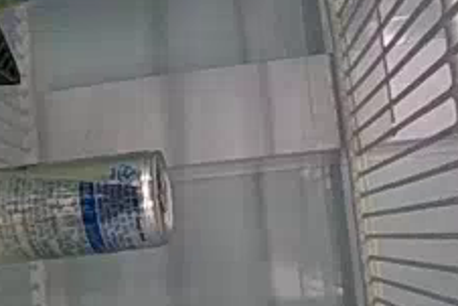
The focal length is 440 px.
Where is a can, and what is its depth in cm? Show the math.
Location: (49, 209)
Edges: (37, 165), (48, 258)
Apparent size = sqrt((48 - 37)^2 + (258 - 165)^2) = 94 px
True size: about 4.8 cm
Distance from the camera = focal length * true size / apparent size = 440 * 4.8 / 94 = 22.5 cm
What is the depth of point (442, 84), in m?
0.35
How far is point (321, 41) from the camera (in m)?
0.40
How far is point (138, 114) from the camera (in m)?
0.40
